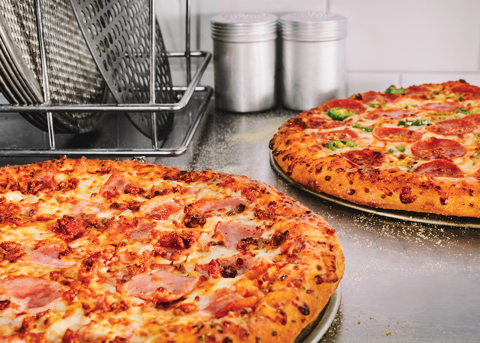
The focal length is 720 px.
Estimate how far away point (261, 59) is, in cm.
71.2
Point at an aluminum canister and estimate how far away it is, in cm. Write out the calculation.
Pixel: (244, 61)
Edges: (244, 13), (245, 111)
Size in pixels = sqrt((245 - 244)^2 + (111 - 13)^2) = 98 px
Physical size: about 9.8 cm
Distance from the camera = focal length * physical size / size in pixels = 720 * 9.8 / 98 = 72.0 cm
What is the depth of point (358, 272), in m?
0.46
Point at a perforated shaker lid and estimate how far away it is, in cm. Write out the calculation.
Pixel: (244, 27)
Edges: (211, 27), (276, 27)
Size in pixels = 276 - 211 = 65 px
Physical size: about 6.3 cm
Distance from the camera = focal length * physical size / size in pixels = 720 * 6.3 / 65 = 69.8 cm
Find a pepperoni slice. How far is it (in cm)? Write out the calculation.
Pixel: (438, 149)
Edges: (411, 149), (466, 149)
Size in pixels = 466 - 411 = 55 px
Physical size: about 4.4 cm
Distance from the camera = focal length * physical size / size in pixels = 720 * 4.4 / 55 = 57.6 cm
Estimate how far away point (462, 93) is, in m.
0.69
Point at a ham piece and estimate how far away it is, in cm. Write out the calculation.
Pixel: (160, 286)
Edges: (123, 287), (196, 285)
Size in pixels = sqrt((196 - 123)^2 + (287 - 285)^2) = 73 px
Physical size: about 4.3 cm
Distance from the camera = focal length * physical size / size in pixels = 720 * 4.3 / 73 = 42.4 cm
